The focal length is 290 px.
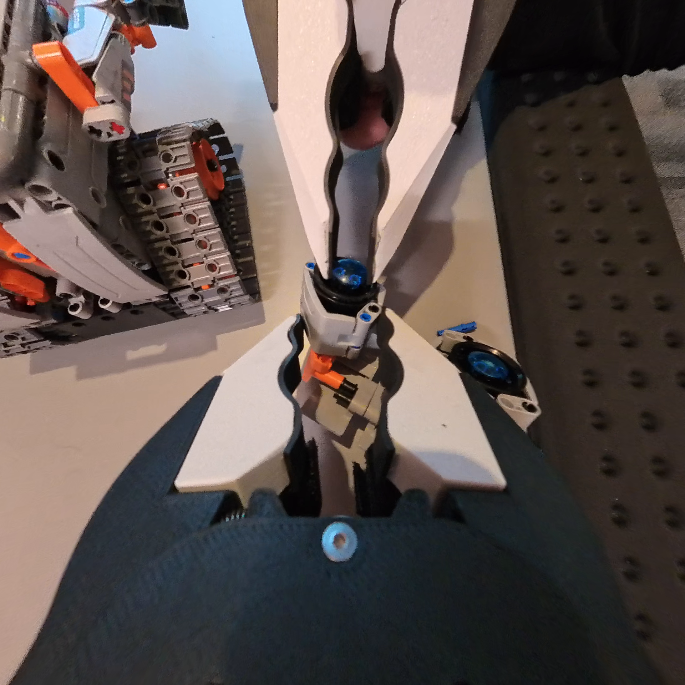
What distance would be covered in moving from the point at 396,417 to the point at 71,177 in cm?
13.6

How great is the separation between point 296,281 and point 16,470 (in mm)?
202

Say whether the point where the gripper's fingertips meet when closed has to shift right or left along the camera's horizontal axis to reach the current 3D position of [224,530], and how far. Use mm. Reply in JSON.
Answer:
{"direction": "left", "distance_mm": 21}

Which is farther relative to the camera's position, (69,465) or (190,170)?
(69,465)

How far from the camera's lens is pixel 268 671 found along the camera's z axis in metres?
0.037

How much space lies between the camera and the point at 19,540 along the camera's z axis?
0.527ft

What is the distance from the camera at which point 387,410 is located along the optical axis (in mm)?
79

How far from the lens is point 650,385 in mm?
150

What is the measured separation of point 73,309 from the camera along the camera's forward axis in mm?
152

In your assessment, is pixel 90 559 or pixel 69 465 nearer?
pixel 90 559

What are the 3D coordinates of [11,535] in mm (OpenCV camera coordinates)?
(-186, 108, 162)

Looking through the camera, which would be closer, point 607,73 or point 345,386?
point 345,386

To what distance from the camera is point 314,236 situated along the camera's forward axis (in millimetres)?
122

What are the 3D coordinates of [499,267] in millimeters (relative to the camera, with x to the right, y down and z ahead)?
(105, -51, 193)

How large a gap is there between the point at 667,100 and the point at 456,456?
6.531 feet

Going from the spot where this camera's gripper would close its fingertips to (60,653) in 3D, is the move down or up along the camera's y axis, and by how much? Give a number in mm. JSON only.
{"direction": "down", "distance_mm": 60}

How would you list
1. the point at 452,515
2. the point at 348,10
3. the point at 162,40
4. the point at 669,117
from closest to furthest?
the point at 452,515, the point at 348,10, the point at 162,40, the point at 669,117

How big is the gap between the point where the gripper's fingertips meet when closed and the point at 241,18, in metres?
0.323

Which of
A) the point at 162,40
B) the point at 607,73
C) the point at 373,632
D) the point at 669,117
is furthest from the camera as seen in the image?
the point at 669,117

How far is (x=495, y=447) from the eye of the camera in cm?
6.9

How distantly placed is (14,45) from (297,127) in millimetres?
93

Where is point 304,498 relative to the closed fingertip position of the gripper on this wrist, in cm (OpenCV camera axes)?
(-2.1, 10.2, 0.7)

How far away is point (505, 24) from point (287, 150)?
0.270ft

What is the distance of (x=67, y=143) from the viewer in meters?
0.102

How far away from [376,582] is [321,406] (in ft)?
0.328

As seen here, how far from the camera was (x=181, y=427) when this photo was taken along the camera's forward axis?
0.074 m

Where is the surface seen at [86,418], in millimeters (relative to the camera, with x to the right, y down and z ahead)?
(-158, 47, 177)
